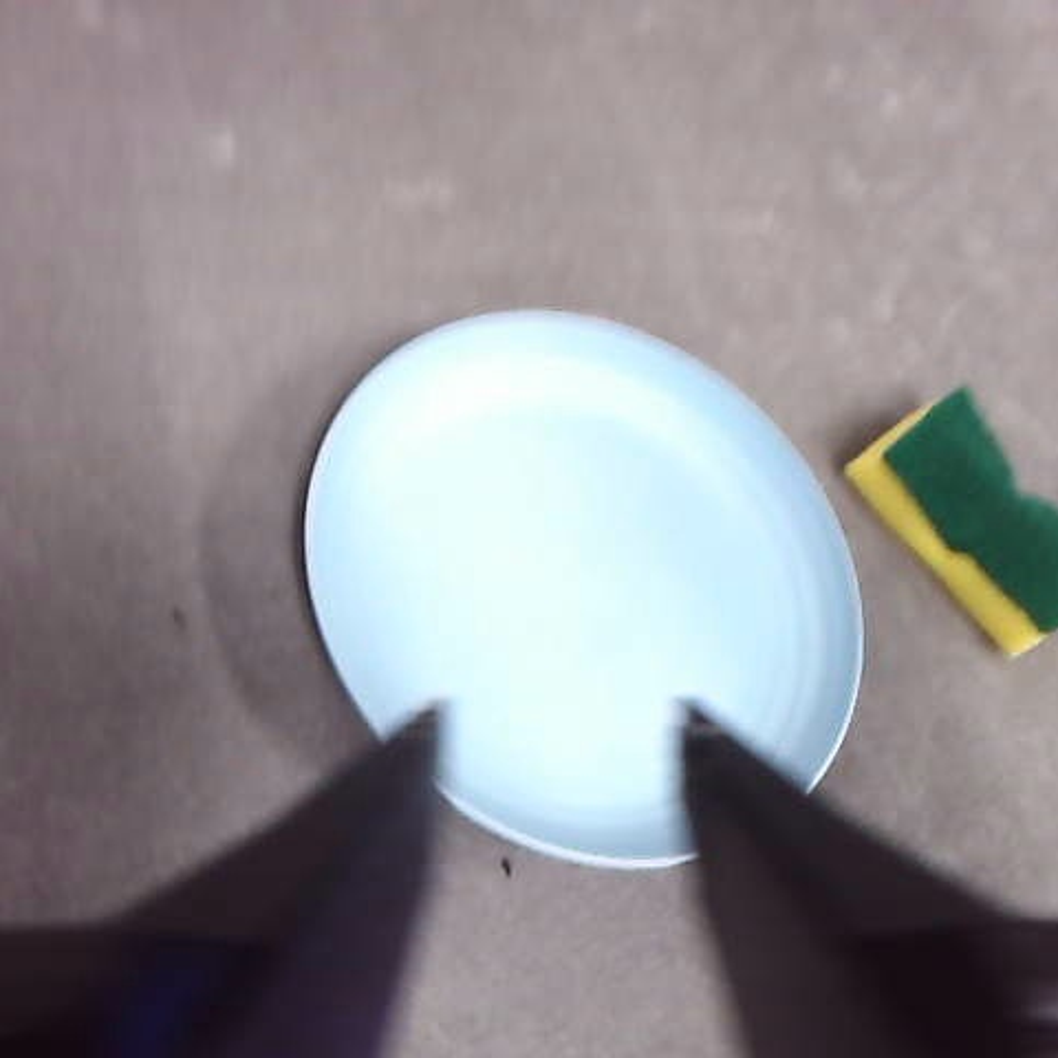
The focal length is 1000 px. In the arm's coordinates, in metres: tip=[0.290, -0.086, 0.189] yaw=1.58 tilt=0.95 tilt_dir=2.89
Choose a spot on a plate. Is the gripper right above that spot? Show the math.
Plate: at (567, 538)
Going straight down, the gripper lands at: (342, 951)
Error right in the picture ≈ 0.064 m
Error up in the picture ≈ 0.141 m
Picture right, in the arm's axes = (cos(yaw), sin(yaw)) = (cos(1.58), sin(1.58)) = (-0.009, 1.000)
Picture up, in the arm's axes = (-sin(yaw), cos(yaw)) = (-1.000, -0.009)
Move = error right × picture right + error up × picture up = 0.064 × (-0.009, 1.000) + 0.141 × (-1.000, -0.009) = (-0.142, 0.063) m
New position = tip + move = (0.290, -0.086) + (-0.142, 0.063) = (0.148, -0.023) m
Distance to move = √((-0.142)² + 0.063²) = 0.155 m
Lined up (within 0.02 m)? 0.155 ≥ 0.02, so no
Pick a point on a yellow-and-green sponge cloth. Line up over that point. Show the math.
Yellow-and-green sponge cloth: at (1017, 560)
Going straight down, the gripper lands at: (342, 951)
Error right in the picture ≈ 0.255 m
Error up in the picture ≈ 0.159 m
Picture right, in the arm's axes = (cos(yaw), sin(yaw)) = (cos(1.58), sin(1.58)) = (-0.009, 1.000)
Picture up, in the arm's axes = (-sin(yaw), cos(yaw)) = (-1.000, -0.009)
Move = error right × picture right + error up × picture up = 0.255 × (-0.009, 1.000) + 0.159 × (-1.000, -0.009) = (-0.161, 0.254) m
New position = tip + move = (0.290, -0.086) + (-0.161, 0.254) = (0.129, 0.168) m
Distance to move = √((-0.161)² + 0.254²) = 0.301 m
Lined up already (within 0.02 m)? 0.301 ≥ 0.02, so no
